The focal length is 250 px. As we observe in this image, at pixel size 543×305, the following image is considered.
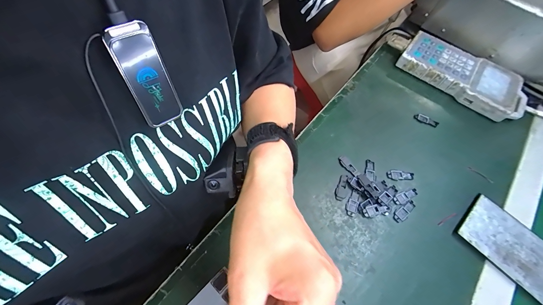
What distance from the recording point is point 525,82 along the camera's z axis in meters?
0.46

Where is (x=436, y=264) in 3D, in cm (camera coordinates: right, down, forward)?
(20.9, 14.2, 31.3)

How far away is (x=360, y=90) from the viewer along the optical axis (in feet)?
1.46

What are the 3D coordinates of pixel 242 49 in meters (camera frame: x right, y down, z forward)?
(-0.028, -0.099, 0.238)

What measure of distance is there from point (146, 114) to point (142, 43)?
0.04 meters

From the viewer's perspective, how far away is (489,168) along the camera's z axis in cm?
39.6

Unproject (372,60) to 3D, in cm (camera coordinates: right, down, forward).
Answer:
(20.2, -18.4, 49.3)

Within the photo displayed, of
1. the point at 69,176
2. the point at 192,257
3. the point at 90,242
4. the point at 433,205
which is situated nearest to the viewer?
the point at 69,176

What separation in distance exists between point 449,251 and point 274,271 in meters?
0.29

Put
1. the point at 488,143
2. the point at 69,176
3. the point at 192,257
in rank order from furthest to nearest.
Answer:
the point at 488,143, the point at 192,257, the point at 69,176

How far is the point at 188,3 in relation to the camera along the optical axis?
180 mm

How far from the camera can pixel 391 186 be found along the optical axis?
36.1 cm

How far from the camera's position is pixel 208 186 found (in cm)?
23.4

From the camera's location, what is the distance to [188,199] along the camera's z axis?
234 mm

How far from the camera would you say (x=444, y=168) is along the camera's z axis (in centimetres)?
39.0

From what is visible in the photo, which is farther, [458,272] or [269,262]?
[458,272]

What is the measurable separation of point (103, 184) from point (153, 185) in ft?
0.12

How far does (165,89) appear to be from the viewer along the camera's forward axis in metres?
0.17

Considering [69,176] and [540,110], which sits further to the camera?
[540,110]

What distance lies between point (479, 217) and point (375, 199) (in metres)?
0.14

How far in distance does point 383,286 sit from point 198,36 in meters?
0.34

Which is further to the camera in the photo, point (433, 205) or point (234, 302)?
point (433, 205)

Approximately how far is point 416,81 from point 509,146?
187mm
